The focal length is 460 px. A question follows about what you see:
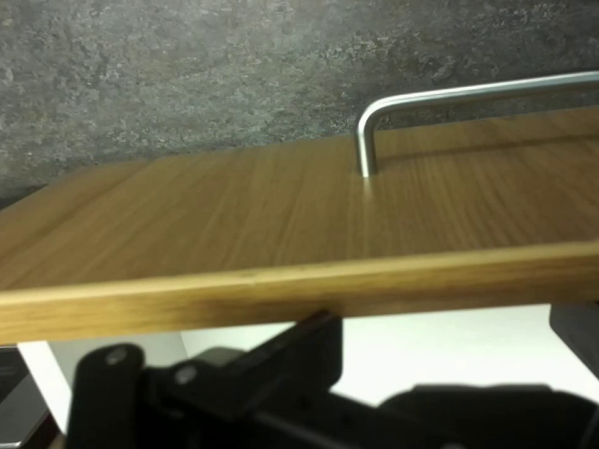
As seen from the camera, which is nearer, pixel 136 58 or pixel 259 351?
pixel 259 351

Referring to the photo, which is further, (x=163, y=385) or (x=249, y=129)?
(x=249, y=129)

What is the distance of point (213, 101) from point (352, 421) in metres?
0.939

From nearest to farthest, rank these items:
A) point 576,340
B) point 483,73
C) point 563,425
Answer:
point 563,425
point 576,340
point 483,73

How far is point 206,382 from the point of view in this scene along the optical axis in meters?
0.100

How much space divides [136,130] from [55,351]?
87.4 cm

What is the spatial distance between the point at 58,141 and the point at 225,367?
107.3 cm

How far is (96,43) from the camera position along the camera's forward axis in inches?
37.10

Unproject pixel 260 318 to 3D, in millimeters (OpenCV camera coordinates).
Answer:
(-11, 28, 135)

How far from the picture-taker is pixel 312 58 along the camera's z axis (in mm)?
901

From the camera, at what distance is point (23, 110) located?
3.342 feet

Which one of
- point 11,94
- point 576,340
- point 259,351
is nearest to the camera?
point 259,351

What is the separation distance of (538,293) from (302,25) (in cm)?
86.0

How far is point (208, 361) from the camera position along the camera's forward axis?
0.112m

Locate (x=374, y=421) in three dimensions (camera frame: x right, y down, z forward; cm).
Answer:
(1.3, 3.4, 7.9)

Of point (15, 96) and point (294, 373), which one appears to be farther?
point (15, 96)

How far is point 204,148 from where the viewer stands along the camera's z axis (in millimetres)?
998

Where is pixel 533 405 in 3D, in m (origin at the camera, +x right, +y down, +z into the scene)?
(0.047, 0.037, 0.089)

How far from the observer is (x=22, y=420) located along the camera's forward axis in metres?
0.360

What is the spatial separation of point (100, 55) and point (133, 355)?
3.237 feet

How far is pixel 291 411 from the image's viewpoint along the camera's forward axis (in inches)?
3.58

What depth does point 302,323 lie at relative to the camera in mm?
121

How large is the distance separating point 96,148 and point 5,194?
263 mm
